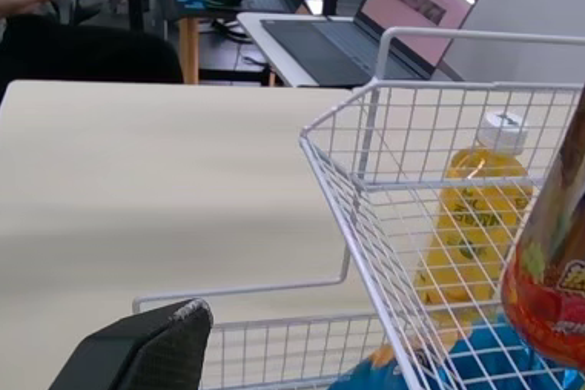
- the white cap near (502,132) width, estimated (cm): 3
